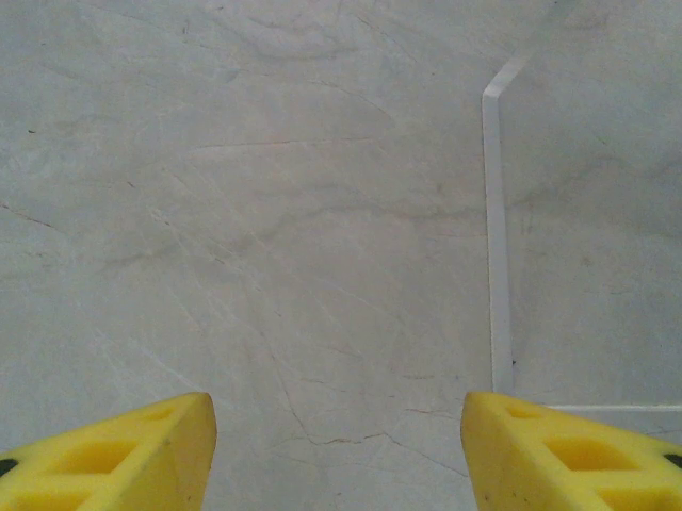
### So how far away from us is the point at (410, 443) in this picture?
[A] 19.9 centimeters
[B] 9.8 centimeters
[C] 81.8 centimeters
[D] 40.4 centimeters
[A]

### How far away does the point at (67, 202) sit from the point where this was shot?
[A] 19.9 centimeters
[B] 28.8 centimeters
[A]

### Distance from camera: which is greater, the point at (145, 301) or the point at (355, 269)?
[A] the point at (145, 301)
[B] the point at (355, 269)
[B]

